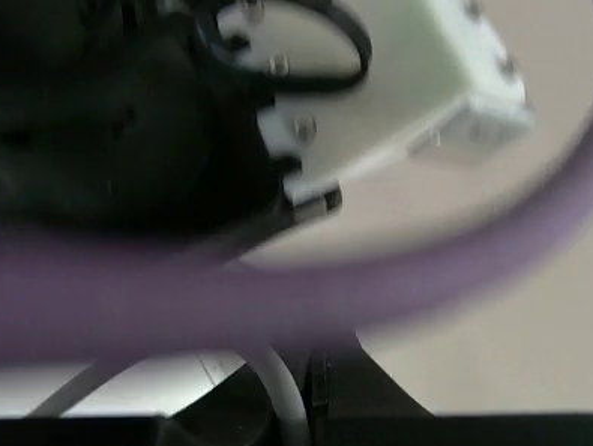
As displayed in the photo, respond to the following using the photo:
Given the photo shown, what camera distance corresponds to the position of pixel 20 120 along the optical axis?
9.6 centimetres

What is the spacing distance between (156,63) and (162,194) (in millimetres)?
38

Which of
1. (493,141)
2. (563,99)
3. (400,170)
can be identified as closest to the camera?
(493,141)

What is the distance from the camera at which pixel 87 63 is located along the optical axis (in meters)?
0.095

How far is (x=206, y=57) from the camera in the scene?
0.127m

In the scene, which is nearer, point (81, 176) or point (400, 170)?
point (81, 176)

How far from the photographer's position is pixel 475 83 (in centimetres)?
13.7

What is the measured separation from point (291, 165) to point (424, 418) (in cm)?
11.7

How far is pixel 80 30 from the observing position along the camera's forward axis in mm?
90

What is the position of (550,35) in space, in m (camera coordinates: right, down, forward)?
(0.193, -0.143, 0.439)

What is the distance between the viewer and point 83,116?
0.336ft

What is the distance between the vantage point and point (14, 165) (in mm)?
108

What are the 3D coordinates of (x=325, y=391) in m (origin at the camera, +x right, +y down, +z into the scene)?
(0.004, 0.025, 0.087)

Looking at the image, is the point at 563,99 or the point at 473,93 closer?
the point at 473,93

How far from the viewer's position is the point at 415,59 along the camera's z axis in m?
0.141

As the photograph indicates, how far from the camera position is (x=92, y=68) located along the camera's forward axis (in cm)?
9.6

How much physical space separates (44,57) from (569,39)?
43.6cm

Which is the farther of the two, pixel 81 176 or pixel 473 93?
pixel 473 93

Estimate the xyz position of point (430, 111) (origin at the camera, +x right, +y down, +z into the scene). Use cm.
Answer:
(3.2, -2.7, 14.0)

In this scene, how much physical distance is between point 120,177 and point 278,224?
4.0 centimetres

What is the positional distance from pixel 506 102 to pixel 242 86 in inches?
2.66

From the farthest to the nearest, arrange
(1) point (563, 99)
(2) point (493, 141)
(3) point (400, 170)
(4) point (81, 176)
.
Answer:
(3) point (400, 170)
(1) point (563, 99)
(2) point (493, 141)
(4) point (81, 176)
